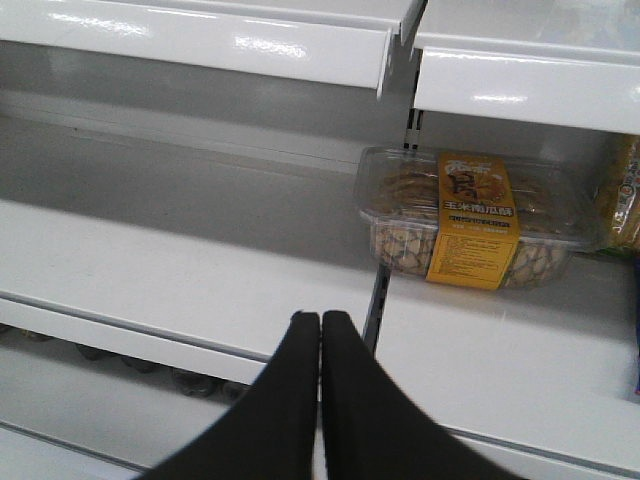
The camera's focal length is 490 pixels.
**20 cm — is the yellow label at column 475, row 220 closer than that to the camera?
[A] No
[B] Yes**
A

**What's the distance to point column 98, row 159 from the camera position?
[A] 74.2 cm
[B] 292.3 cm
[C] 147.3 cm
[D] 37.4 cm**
A

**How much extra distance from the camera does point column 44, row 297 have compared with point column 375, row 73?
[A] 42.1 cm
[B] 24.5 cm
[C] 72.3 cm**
B

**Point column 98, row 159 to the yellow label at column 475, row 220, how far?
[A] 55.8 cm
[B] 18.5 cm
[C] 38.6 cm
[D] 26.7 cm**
A

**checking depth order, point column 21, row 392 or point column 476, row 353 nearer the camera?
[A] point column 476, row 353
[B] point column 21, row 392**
A

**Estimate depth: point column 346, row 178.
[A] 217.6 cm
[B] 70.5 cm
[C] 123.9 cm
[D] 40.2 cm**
B

